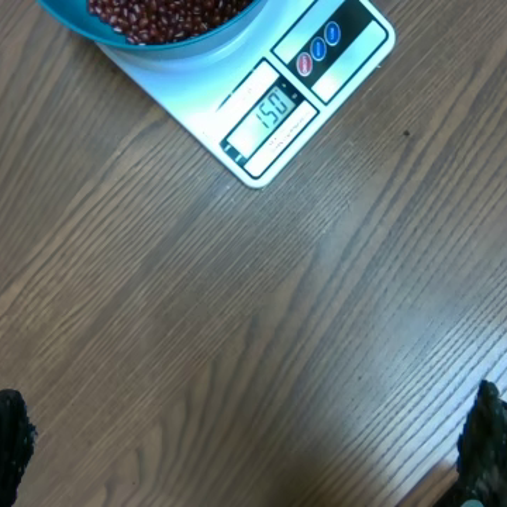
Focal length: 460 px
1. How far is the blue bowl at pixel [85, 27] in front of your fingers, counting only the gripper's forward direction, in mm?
230 mm more.
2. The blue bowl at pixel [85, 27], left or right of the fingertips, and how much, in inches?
I'd say 3.9 in left.
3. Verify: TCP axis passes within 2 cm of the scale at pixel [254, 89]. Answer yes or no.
no
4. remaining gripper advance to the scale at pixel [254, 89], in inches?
Approx. 10.8 in.
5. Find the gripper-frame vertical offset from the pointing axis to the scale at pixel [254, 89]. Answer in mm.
You'd move 35 mm up.
